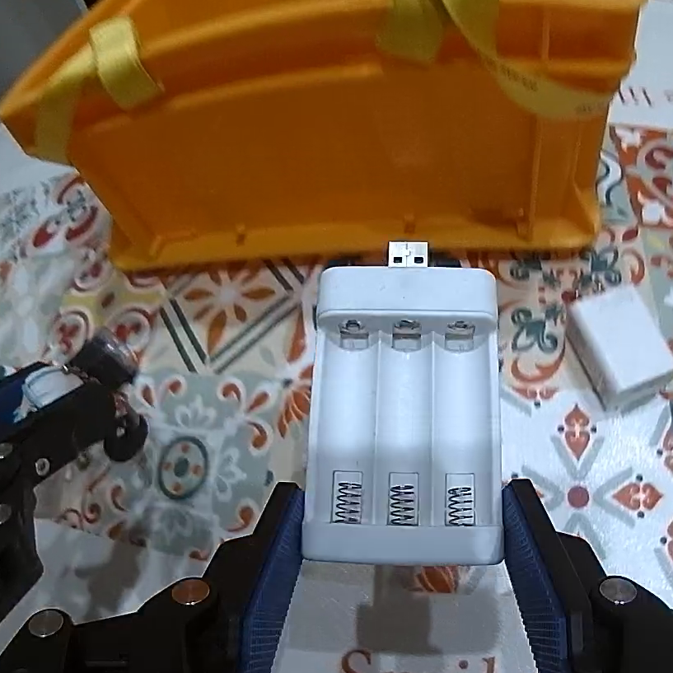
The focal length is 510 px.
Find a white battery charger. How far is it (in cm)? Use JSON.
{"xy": [405, 409], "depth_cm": 12.6}
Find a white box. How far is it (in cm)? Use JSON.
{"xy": [622, 347], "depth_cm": 20.4}
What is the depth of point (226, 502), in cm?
21.9
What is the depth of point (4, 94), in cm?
122.1
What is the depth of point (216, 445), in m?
0.232
